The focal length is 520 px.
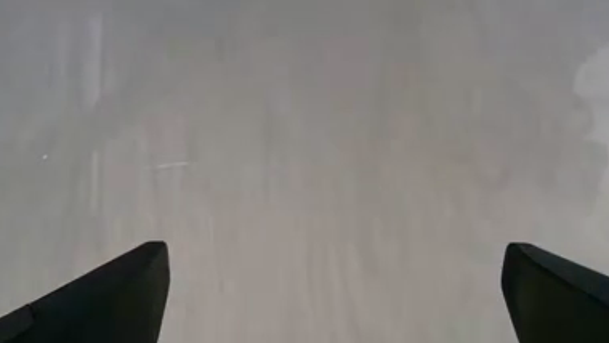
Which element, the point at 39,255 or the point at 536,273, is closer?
the point at 536,273

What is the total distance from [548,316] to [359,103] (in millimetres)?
119

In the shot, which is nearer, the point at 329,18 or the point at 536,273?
the point at 536,273

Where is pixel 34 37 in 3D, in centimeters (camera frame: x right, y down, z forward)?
(-11.5, -5.7, 21.2)

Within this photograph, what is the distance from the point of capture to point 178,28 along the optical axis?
0.22 meters

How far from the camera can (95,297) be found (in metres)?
0.08

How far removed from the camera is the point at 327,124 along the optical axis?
0.630 feet

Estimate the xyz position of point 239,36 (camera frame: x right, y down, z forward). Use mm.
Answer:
(-27, -56, 213)

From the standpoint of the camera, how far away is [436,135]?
0.19 meters

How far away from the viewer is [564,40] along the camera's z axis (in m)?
0.21

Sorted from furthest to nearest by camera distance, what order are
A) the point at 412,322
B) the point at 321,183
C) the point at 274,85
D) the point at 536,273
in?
the point at 274,85 > the point at 321,183 > the point at 412,322 > the point at 536,273

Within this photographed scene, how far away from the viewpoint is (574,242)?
170 millimetres

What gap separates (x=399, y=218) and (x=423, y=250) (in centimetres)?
1.3

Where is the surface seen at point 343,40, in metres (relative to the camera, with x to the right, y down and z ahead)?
(0.016, -0.053, 0.213)

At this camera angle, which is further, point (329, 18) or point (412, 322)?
point (329, 18)

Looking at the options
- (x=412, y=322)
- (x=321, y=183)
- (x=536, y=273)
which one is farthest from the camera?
(x=321, y=183)

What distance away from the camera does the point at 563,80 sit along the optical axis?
204 millimetres

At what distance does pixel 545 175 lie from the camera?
18.2 centimetres

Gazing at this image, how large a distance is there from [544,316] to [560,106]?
12.7cm

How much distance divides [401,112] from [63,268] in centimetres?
12.9

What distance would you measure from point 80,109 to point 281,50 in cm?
8.2

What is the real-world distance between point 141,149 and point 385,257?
0.307ft

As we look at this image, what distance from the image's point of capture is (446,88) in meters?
0.20
